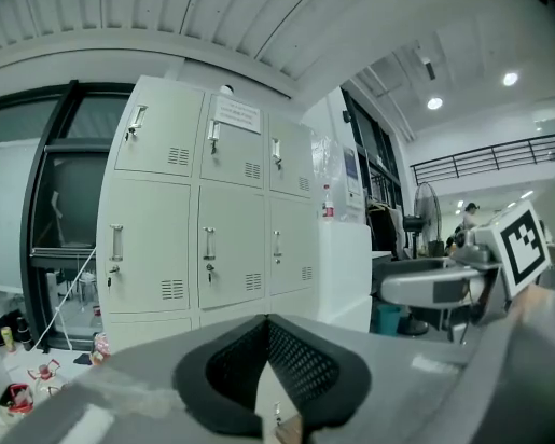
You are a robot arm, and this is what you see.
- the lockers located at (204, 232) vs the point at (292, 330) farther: The lockers located at (204, 232)
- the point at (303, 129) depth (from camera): 87.7 centimeters
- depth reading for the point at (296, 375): 6.8 centimeters
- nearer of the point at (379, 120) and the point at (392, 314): The point at (392, 314)
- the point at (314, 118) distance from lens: 168.3 centimeters
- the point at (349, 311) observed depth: 82.1 centimeters
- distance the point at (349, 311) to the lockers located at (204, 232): 87.3 centimeters
